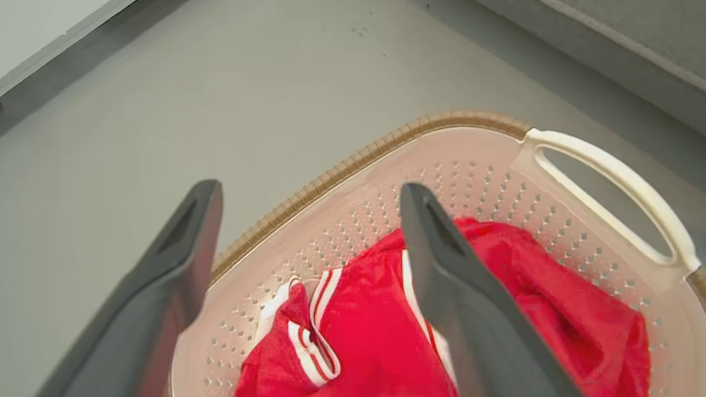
deeper of the point at (24, 48) and the point at (464, 269): the point at (24, 48)
the point at (198, 41) z-depth: 0.593 meters
distance camera to the point at (485, 108): 0.487 meters
the point at (582, 93) distance from lens: 0.480 meters
distance camera to the point at (51, 185): 0.520 meters
the point at (582, 93) distance from the point at (485, 108): 0.096 meters
